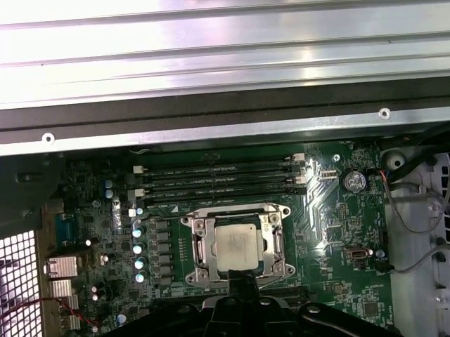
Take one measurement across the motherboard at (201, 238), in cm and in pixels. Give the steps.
Physical size ≈ 30.3 cm
Edge pixels: (58, 244), (386, 232)
Size in pixels = √((386 - 58)² + (244 - 232)²) = 328 px
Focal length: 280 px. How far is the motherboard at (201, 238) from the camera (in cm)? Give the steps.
Distance from the camera = focal length · physical size / size in pixels = 280 · 30.3 / 328 = 25.9 cm
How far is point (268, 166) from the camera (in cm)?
26.0
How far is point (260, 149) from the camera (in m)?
0.261
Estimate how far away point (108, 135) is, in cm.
11.2
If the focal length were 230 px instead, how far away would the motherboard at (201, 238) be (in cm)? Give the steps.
Distance from the camera = focal length · physical size / size in pixels = 230 · 30.3 / 328 = 21.2 cm
